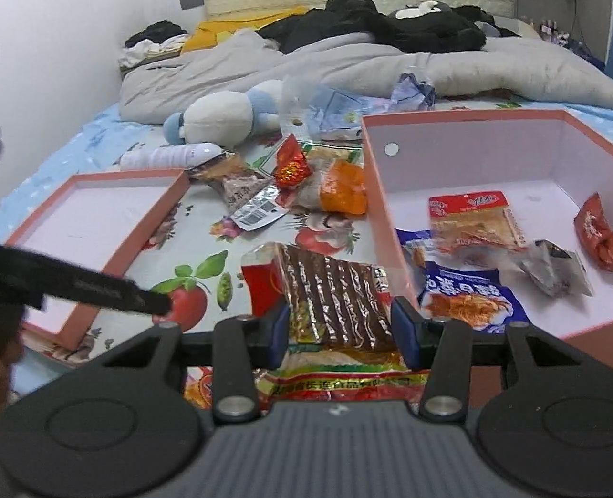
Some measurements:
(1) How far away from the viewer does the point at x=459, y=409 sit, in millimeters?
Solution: 56 millimeters
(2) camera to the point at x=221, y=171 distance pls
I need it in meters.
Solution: 0.517 meters
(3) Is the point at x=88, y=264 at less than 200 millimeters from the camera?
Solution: no
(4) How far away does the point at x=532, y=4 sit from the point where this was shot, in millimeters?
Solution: 1366 millimeters
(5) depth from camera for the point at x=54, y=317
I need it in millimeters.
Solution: 377 millimeters
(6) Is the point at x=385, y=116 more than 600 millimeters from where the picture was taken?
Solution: no
